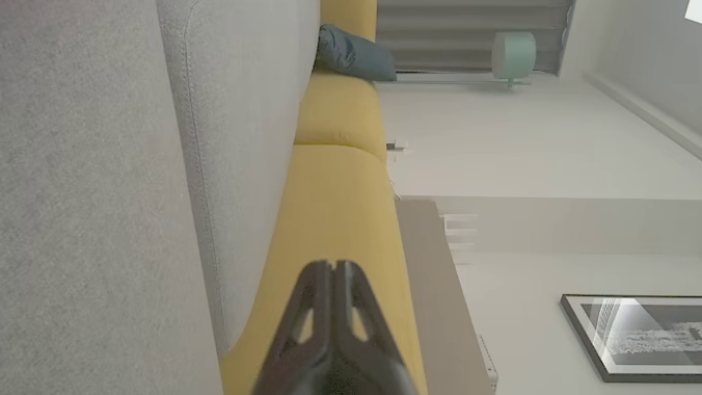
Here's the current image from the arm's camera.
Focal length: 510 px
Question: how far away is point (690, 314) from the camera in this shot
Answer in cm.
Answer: Roughly 190.7 centimetres

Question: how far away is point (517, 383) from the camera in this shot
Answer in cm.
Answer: Roughly 160.2 centimetres

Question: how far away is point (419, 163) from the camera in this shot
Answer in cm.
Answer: Roughly 241.1 centimetres

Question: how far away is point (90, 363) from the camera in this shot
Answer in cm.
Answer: Roughly 24.5 centimetres

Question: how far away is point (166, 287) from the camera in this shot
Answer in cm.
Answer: Roughly 35.1 centimetres

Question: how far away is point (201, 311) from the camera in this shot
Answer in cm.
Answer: Roughly 47.1 centimetres

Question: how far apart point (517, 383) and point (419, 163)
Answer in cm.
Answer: Roughly 112.3 centimetres

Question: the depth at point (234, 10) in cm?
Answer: Roughly 73.4 centimetres

